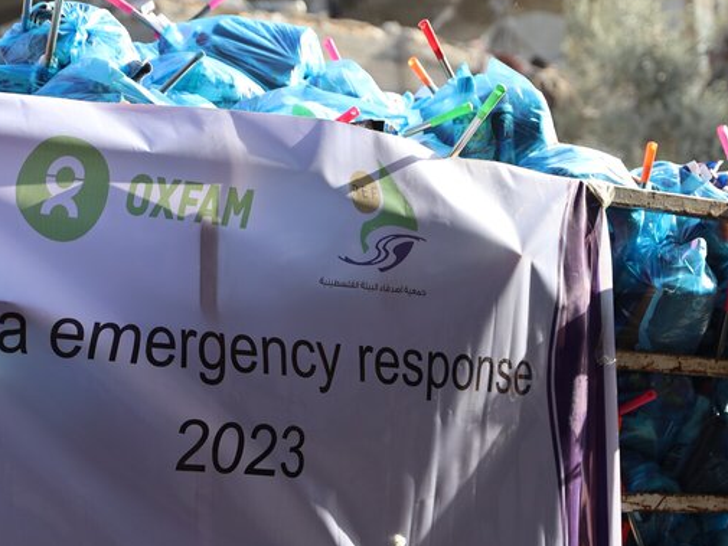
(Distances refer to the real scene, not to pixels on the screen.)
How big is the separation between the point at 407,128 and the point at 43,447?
118cm

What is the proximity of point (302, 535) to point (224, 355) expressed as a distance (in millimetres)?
370

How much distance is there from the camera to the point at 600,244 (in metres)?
3.43

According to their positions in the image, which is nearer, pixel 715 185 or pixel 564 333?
pixel 564 333

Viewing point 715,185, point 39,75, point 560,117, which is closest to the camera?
point 39,75

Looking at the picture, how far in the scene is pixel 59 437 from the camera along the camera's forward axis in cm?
259

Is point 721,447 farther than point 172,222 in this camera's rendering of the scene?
Yes

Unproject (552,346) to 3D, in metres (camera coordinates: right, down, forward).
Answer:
(0.40, 0.15, 3.27)

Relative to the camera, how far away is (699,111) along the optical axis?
59.0ft

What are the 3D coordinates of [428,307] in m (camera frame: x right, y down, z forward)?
(0.13, 0.07, 3.08)

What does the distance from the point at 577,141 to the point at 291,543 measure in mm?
14989

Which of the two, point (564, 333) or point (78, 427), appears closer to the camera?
point (78, 427)

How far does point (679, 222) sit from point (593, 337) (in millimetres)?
483

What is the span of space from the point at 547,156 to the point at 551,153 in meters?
0.01

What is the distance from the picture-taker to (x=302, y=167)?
293 centimetres

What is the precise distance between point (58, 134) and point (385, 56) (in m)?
13.6

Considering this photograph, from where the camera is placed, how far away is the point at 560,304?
331 centimetres

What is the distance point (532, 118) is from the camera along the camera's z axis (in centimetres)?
354

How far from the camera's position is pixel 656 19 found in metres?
18.9

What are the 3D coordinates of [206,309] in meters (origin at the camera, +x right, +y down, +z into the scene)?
(-0.28, 0.06, 2.75)

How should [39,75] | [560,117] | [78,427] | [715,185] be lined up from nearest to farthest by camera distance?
[78,427], [39,75], [715,185], [560,117]

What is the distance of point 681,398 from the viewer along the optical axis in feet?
11.8

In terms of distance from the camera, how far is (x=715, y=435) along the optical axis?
11.7 feet
